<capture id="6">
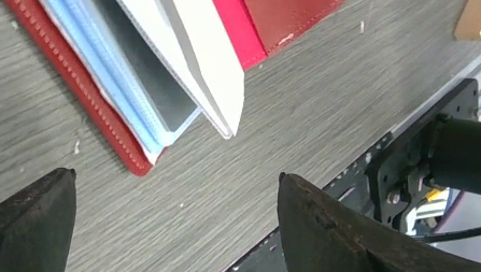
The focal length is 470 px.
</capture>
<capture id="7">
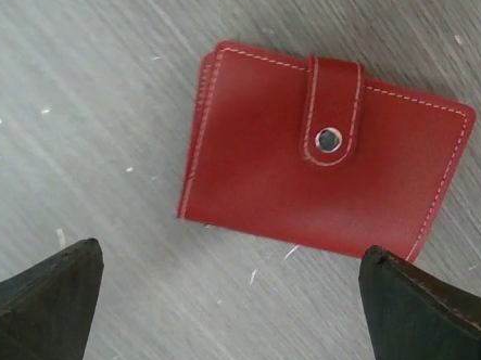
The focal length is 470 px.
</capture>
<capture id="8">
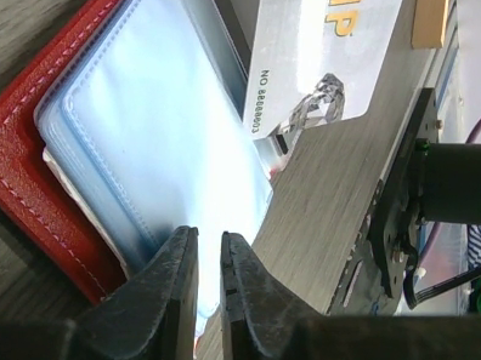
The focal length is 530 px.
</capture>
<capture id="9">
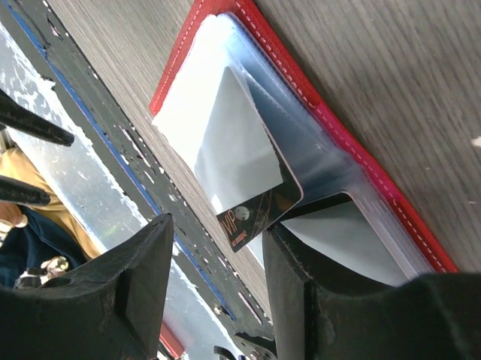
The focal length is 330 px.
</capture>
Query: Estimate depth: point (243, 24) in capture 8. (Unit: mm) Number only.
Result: 168
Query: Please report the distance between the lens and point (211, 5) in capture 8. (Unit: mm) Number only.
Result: 151
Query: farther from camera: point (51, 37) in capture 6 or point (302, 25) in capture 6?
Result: point (302, 25) in capture 6
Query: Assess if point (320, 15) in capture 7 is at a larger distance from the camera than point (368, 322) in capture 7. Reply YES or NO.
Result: YES
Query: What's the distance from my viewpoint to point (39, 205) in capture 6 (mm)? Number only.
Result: 107
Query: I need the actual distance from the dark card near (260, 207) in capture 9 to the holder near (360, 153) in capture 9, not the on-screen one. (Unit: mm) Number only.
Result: 45
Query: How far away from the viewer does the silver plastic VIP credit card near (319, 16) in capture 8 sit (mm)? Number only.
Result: 157
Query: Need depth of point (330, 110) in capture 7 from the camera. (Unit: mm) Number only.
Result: 177
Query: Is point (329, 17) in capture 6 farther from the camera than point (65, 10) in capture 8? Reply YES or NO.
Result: YES
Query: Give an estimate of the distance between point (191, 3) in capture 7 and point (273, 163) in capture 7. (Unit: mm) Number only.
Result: 72
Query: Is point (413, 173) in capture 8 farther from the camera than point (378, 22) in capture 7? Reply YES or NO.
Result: YES
